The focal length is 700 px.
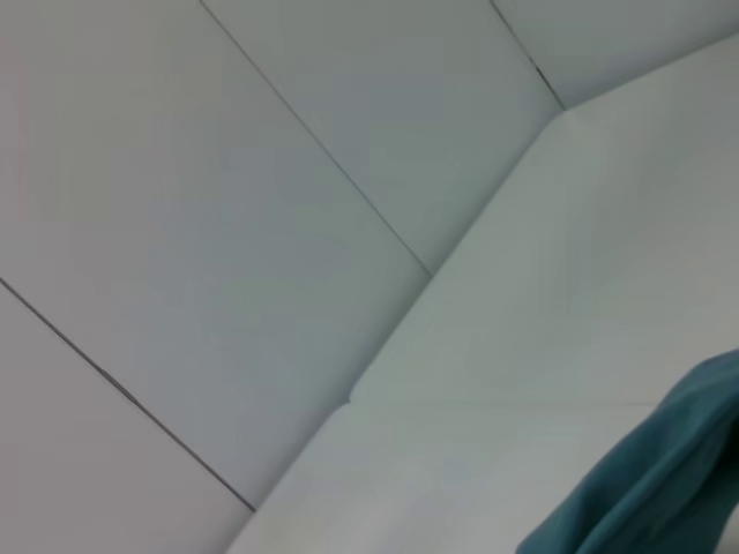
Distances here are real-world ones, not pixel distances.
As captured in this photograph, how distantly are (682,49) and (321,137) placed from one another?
0.49m

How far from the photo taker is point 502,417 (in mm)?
591

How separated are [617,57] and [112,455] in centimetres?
83.1

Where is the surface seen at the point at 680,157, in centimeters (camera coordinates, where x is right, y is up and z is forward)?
(31.2, 12.6, 72.4)

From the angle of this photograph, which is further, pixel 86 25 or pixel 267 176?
pixel 267 176

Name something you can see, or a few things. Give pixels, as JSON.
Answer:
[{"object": "shirt", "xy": [658, 486]}]

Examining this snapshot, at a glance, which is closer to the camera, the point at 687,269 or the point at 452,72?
the point at 687,269

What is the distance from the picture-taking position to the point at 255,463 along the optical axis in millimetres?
815

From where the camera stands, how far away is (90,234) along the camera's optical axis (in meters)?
0.73

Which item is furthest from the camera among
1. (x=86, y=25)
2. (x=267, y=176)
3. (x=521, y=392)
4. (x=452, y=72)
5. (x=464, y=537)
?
(x=452, y=72)

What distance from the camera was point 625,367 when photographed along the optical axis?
52.9 centimetres

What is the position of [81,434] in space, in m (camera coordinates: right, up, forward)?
(-0.300, -0.157, 0.719)

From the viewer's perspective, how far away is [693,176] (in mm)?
678

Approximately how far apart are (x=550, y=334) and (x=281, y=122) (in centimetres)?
42.7

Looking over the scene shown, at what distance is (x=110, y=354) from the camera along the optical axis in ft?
2.42

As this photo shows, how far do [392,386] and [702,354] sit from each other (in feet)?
1.23

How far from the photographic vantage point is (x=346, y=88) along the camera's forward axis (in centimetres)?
91.2

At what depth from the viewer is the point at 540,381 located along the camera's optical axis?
1.935 ft
